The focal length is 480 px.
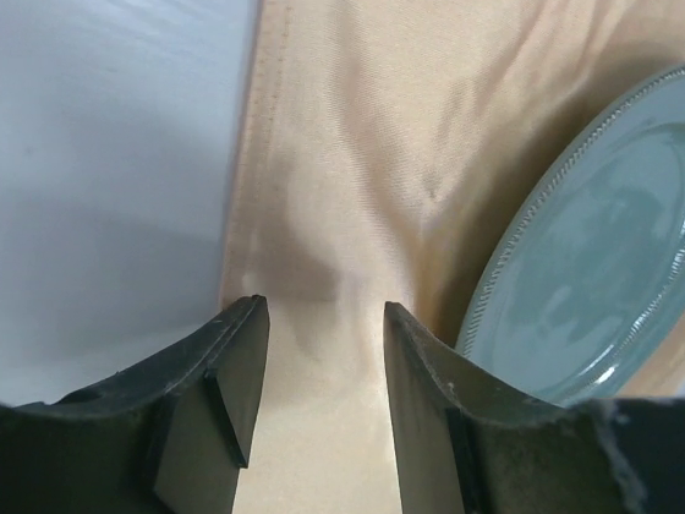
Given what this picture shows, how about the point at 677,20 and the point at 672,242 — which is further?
the point at 672,242

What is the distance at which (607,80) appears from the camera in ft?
0.65

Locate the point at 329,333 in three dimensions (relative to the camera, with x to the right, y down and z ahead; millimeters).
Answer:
(-5, 28, 177)

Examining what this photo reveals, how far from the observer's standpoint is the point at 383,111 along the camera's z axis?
0.15m

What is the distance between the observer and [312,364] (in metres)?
0.18

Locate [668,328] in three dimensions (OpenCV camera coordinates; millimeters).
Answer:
(223, 49, 326)

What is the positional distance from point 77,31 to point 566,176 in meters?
0.16

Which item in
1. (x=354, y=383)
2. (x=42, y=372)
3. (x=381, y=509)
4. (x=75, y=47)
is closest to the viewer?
(x=75, y=47)

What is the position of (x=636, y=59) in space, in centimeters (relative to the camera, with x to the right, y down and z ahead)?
(12.5, -8.4, 20.1)

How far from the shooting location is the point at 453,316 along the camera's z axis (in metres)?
0.21

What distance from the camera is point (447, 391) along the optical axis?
78mm

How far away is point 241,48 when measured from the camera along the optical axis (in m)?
0.12

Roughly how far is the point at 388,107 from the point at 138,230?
8.1 cm

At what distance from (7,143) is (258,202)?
0.199ft

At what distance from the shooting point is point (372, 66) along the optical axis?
0.14 m

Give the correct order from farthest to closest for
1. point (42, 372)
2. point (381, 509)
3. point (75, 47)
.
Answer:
1. point (381, 509)
2. point (42, 372)
3. point (75, 47)

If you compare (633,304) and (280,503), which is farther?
(633,304)

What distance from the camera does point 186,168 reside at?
122mm

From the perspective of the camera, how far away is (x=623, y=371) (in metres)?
0.32

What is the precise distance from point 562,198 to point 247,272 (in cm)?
13.2

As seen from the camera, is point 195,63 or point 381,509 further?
point 381,509

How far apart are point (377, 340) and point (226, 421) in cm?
10.5

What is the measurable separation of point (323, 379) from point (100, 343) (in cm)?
8.5
